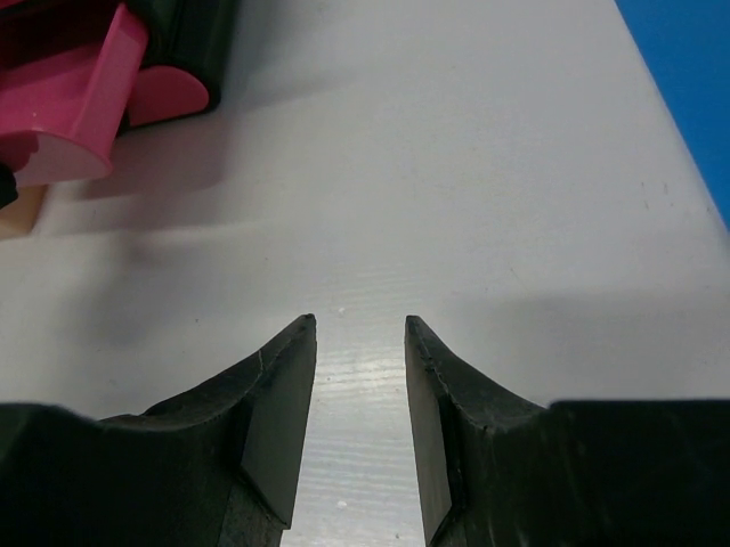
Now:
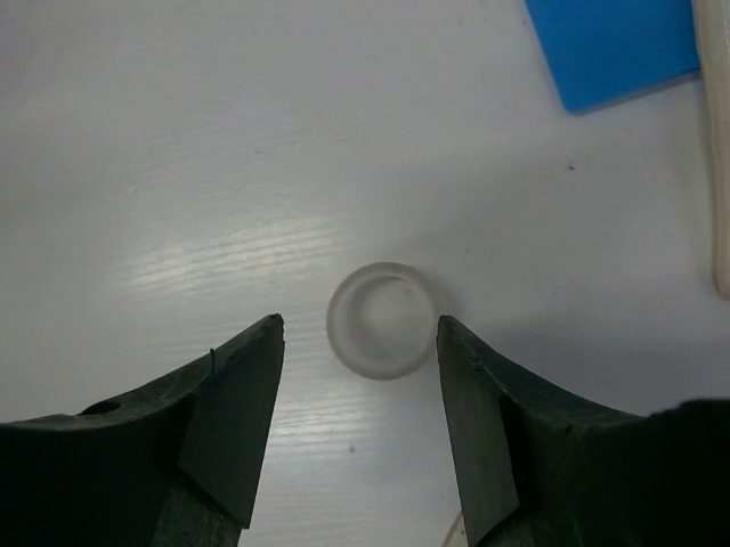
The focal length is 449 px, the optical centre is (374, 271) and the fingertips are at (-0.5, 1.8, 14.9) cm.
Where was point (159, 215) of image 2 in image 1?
[360, 334]
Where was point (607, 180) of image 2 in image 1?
out of view
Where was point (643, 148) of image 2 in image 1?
out of view
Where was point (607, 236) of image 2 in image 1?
out of view
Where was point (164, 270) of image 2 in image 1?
[357, 381]
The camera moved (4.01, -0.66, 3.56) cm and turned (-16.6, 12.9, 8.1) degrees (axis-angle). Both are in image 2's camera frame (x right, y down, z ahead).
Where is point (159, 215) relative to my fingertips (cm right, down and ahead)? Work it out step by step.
Match in image 1: (360, 334)
Lens distortion: small
Corrected for the turn = (360, 334) rotated by (16.6, -12.9, -8.1) degrees = (256, 212)
Shift in x = 256 - 159 = 97 px
Pixels from centre = 256 - 374 = -118 px
Depth = (focal length · move right - pixels from centre · move ahead) / shift = (449 · 4.01 - (-118) · 3.56) / 97 = (1800.49 - (-420.08)) / 97 = 2220.57 / 97 = 22.9 cm
Right of the camera = (x - centre x) · depth / focal length = (159 - 374) · 22.9 / 449 = -11.0 cm
Down from the camera = (y - centre y) · depth / focal length = (215 - 271) · 22.9 / 449 = -2.9 cm
From the fingertips = (right, down, depth) - fingertips = (-11.0, -2.9, 22.9) - (-0.5, 1.8, 14.9) = (-10.5, -4.7, 8.0) cm
Is that point where the fingertips would close? no
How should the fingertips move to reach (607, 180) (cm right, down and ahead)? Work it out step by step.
Match in image 1: out of view, so can't triangulate
Depth by eye ≈ 19.5 cm
Right of the camera = (x - centre x) · depth / focal length = (607 - 374) · 19.5 / 449 = 10.1 cm
Down from the camera = (y - centre y) · depth / focal length = (180 - 271) · 19.5 / 449 = -4.0 cm
From the fingertips = (right, down, depth) - fingertips = (10.1, -4.0, 19.5) - (-0.5, 1.8, 14.9) = (10.6, -5.8, 4.6) cm
Is that point where the fingertips would close? no
